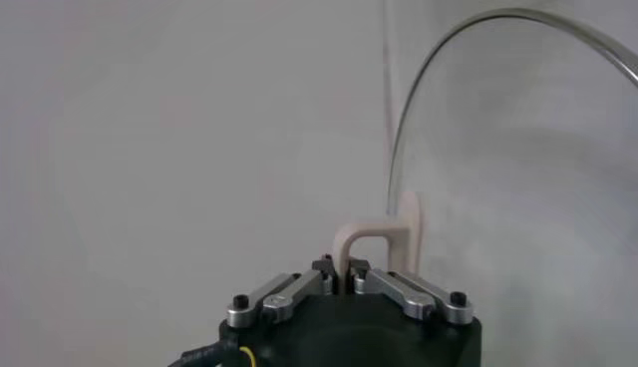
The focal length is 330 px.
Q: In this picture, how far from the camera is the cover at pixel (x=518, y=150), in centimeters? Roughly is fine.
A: 23 centimeters
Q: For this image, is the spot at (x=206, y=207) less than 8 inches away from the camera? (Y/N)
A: N
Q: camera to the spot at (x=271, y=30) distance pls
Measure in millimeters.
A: 465 millimeters
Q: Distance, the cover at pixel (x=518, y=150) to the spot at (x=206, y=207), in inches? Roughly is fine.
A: 17 inches
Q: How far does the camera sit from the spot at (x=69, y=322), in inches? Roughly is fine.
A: 20 inches
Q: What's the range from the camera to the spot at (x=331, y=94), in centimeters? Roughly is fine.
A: 49 centimeters
